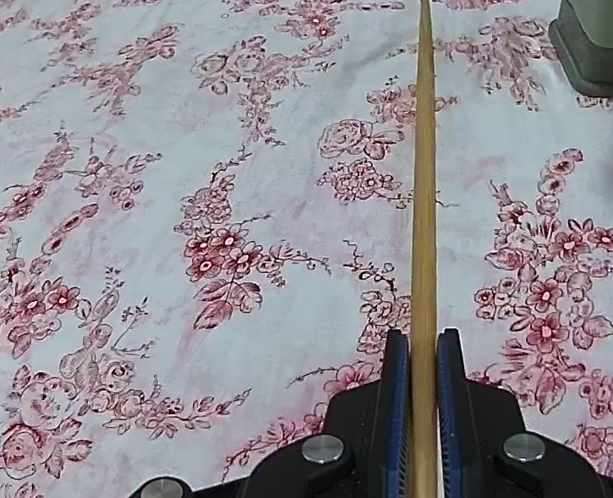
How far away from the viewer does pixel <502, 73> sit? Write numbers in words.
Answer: Nineteen centimetres.
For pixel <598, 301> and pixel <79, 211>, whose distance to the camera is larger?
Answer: Pixel <79, 211>.
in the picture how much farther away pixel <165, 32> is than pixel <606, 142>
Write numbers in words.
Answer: Eight centimetres.
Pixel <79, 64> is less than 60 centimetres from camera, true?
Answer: Yes.
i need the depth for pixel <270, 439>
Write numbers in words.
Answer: Twelve centimetres.
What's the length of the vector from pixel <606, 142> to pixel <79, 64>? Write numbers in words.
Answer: Twenty-four centimetres.
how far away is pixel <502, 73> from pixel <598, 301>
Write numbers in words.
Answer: Eleven centimetres.
